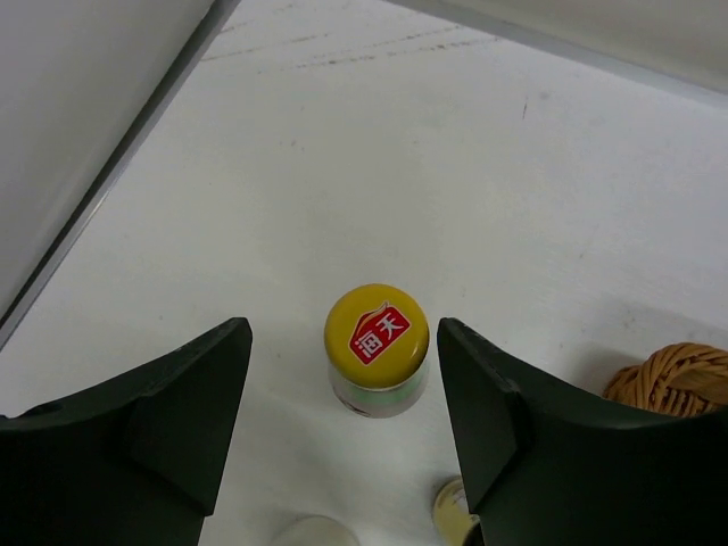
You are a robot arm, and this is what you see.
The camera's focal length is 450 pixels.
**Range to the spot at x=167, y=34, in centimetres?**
44.4 centimetres

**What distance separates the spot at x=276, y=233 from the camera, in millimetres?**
356 millimetres

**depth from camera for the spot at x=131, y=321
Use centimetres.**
34.3 centimetres

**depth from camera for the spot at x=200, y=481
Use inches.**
4.2 inches

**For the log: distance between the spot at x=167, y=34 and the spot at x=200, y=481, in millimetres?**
475 millimetres

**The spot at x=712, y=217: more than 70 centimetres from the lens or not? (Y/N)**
N

